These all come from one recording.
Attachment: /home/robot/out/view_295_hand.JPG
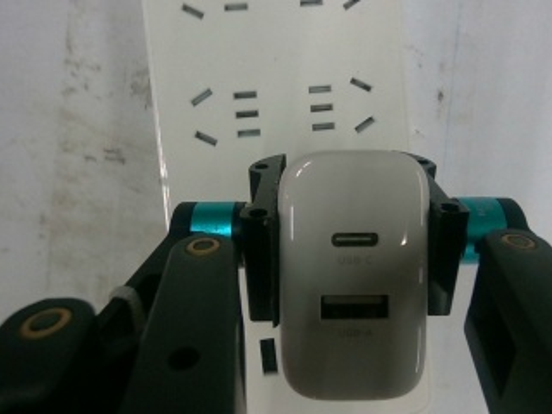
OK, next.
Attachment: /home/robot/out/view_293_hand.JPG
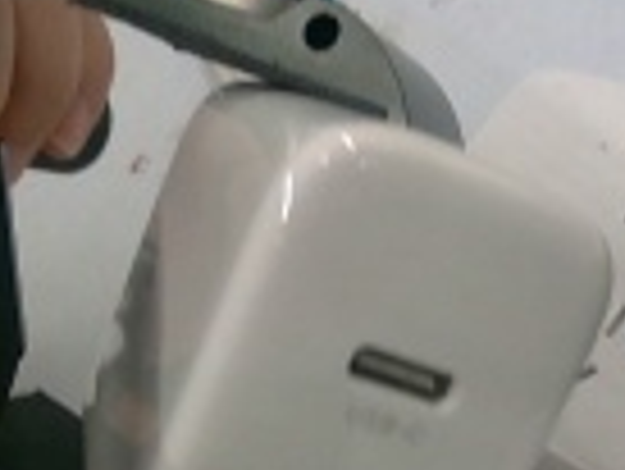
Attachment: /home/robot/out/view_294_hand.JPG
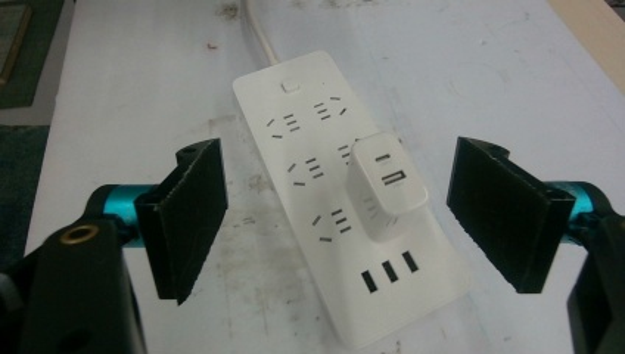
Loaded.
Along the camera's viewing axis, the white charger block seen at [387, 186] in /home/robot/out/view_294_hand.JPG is sixteen centimetres out.
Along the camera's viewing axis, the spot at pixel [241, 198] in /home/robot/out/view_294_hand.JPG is twenty-five centimetres out.
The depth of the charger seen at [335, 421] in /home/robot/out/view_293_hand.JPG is six centimetres.
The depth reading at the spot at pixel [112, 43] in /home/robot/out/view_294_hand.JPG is thirty-two centimetres.
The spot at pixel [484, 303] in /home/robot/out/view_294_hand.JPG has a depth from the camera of twenty-one centimetres.
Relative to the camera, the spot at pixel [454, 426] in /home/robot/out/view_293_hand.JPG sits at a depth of six centimetres.
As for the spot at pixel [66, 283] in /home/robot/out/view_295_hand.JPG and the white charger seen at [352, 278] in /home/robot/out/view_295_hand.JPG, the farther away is the spot at pixel [66, 283] in /home/robot/out/view_295_hand.JPG.
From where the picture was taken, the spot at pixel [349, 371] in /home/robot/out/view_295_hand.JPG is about nine centimetres away.
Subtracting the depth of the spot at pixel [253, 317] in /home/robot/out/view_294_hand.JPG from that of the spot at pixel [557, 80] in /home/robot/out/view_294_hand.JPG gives eight centimetres.
